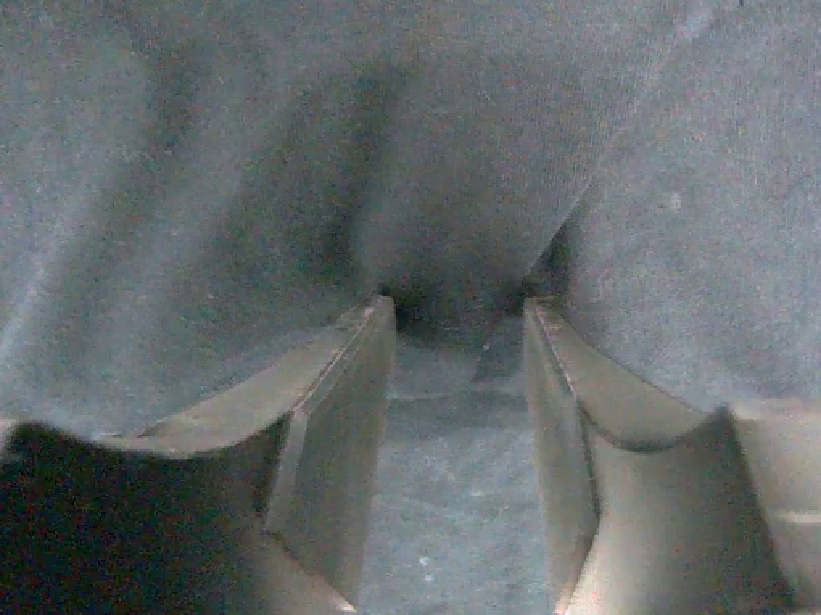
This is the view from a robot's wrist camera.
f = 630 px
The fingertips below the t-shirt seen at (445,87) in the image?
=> yes
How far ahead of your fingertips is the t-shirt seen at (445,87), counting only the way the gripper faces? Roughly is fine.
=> about 0.02 m
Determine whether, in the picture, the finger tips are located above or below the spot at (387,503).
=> above
